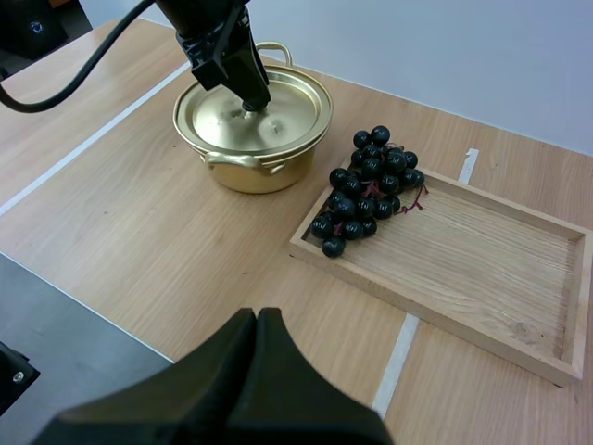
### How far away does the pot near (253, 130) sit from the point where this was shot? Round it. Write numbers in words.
Fourteen inches.

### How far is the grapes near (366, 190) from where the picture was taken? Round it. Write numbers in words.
Fifteen inches.

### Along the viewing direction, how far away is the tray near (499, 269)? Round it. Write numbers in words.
Fourteen inches.

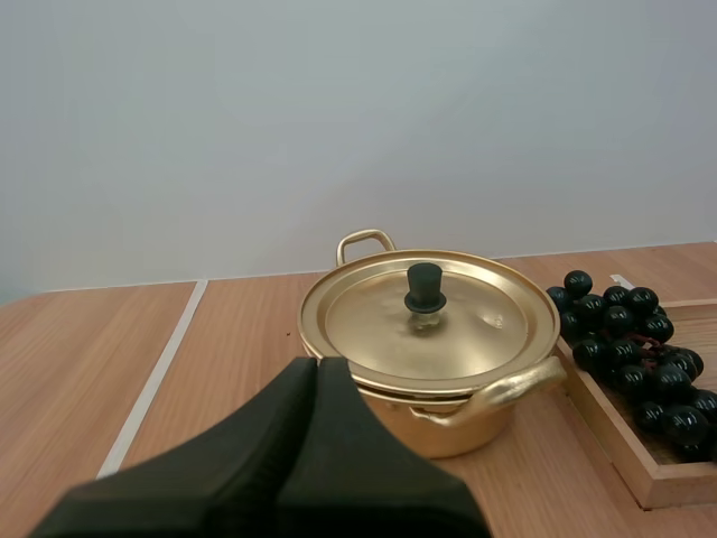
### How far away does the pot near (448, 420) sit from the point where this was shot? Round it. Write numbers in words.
Nine inches.

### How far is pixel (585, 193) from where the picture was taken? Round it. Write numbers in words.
Nineteen inches.

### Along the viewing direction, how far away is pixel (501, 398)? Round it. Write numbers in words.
Eight inches.

